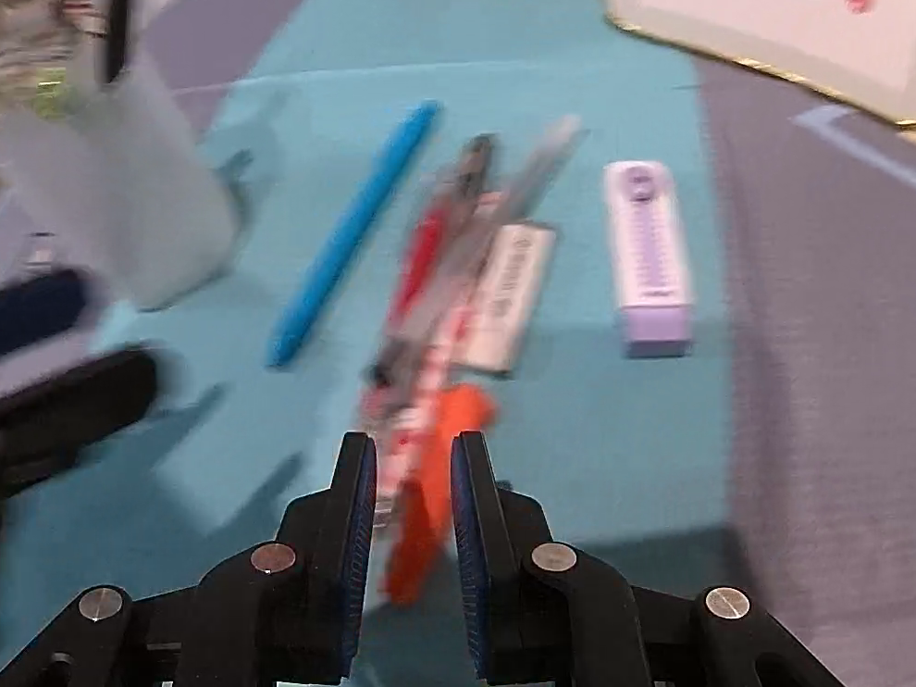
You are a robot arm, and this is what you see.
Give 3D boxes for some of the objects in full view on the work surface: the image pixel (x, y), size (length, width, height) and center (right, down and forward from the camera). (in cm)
purple and white box: [651, 274], [7.2, 2.5, 1.6], [6.4, -2.8, 18.5] cm

